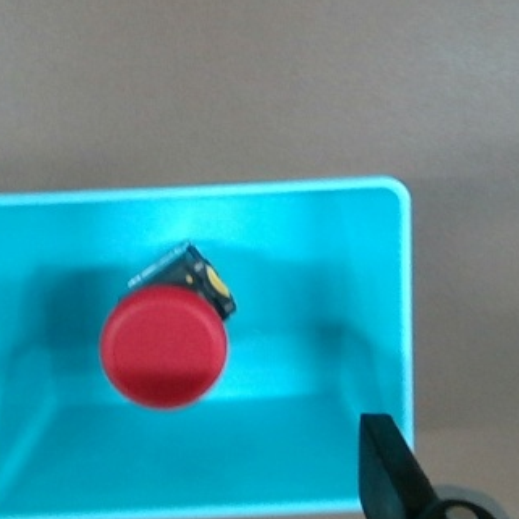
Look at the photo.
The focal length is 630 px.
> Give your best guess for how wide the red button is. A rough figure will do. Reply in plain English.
That'd be about 4 centimeters.
